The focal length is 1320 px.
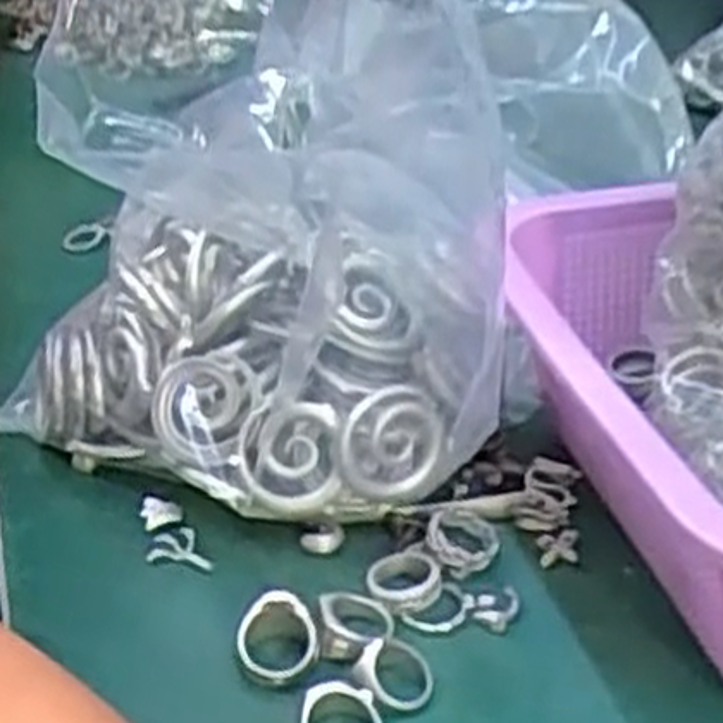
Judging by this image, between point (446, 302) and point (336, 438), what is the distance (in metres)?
0.06

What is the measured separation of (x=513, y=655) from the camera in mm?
404

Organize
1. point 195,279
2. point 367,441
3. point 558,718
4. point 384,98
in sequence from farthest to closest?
1. point 384,98
2. point 195,279
3. point 367,441
4. point 558,718

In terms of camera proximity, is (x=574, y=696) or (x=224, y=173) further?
(x=224, y=173)

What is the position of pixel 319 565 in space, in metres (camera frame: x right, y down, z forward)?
(-0.014, 0.067, 0.435)

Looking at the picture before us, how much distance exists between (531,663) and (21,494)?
7.68 inches

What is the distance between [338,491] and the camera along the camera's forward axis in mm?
434

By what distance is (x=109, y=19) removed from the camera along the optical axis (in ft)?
2.81

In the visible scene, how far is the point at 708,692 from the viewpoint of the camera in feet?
1.28

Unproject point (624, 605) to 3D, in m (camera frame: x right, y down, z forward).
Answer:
(0.083, 0.077, 0.423)

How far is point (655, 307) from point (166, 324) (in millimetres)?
164

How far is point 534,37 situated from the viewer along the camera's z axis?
2.267 ft

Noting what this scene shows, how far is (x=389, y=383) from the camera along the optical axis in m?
0.43

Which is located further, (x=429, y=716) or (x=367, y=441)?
(x=367, y=441)

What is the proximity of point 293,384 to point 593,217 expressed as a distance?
0.13 metres

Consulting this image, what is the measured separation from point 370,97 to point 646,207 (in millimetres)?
157

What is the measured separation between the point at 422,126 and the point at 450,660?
0.27m

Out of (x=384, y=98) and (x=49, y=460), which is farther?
(x=384, y=98)

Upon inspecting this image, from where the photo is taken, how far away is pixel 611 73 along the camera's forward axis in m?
0.68

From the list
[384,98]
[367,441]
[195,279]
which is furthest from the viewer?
[384,98]

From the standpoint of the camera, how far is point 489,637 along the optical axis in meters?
0.41

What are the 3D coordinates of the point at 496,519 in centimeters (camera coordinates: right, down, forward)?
(4.6, 5.4, 45.6)

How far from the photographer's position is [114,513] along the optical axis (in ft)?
1.51
